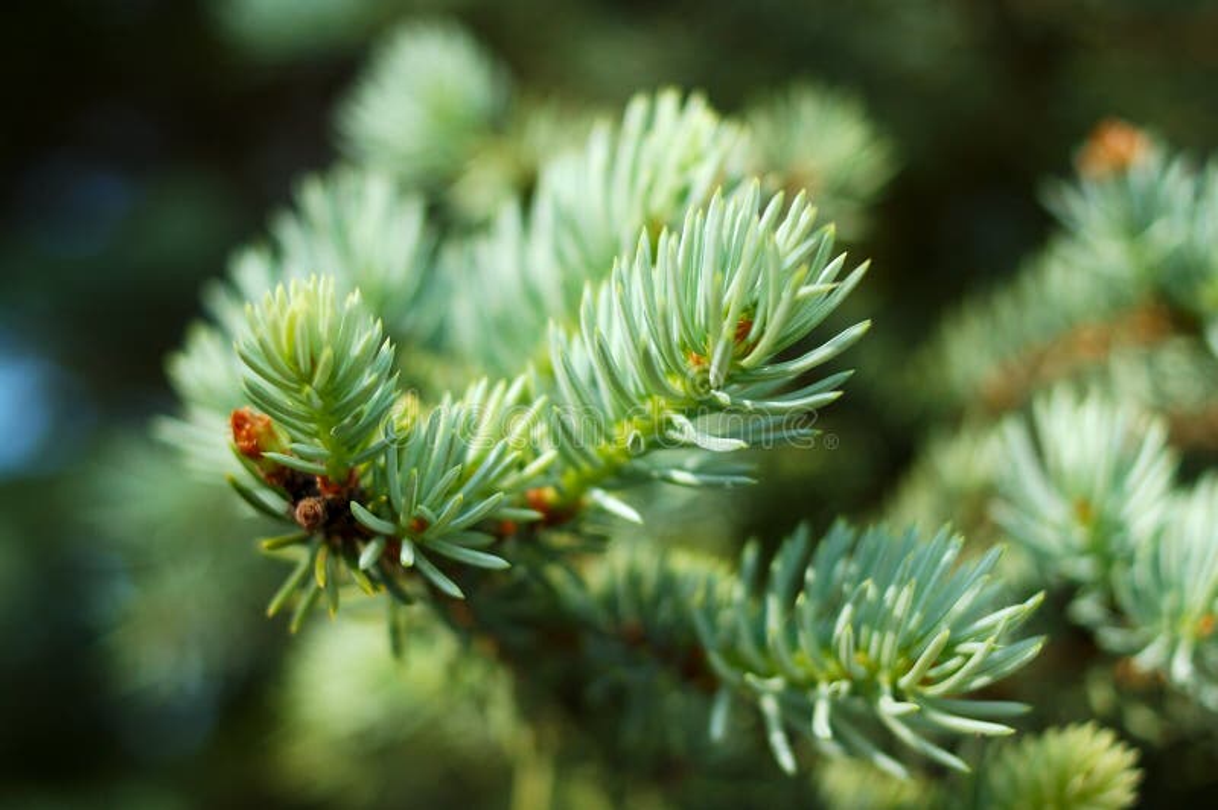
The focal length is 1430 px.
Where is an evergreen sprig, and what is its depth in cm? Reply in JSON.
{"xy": [867, 644], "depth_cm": 25.2}
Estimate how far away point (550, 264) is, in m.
0.290
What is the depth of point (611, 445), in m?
0.254
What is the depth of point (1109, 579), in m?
0.295
